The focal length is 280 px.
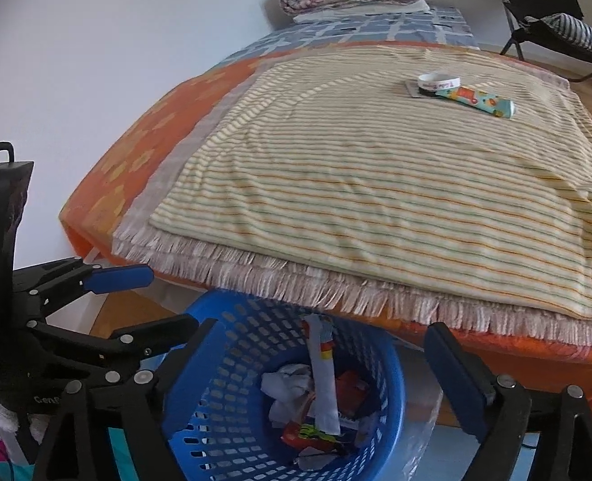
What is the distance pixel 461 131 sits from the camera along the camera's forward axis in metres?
0.24

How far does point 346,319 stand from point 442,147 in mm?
187

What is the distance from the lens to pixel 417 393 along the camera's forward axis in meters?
0.36

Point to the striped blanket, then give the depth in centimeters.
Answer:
(388,193), 21.9 centimeters

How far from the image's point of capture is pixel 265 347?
1.283ft

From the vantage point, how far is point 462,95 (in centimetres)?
26.0

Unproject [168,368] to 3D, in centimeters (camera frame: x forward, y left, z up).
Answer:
(7.6, 4.2, -4.1)

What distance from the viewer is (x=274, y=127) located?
1.101ft

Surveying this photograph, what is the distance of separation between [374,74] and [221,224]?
322 mm

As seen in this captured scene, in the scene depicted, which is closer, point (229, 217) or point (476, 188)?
point (476, 188)

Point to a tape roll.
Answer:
(438, 80)

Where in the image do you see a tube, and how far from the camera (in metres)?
[477, 100], 0.251 metres

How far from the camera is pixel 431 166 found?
0.22 m

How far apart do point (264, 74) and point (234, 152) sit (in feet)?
0.89

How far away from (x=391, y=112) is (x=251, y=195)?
18.9cm

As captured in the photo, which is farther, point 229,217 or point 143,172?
point 143,172

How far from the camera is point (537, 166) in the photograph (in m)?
0.18

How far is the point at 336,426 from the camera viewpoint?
0.33 meters

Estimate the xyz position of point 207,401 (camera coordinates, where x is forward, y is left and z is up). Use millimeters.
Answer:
(301, 120, -206)

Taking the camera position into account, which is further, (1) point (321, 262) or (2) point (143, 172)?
(2) point (143, 172)
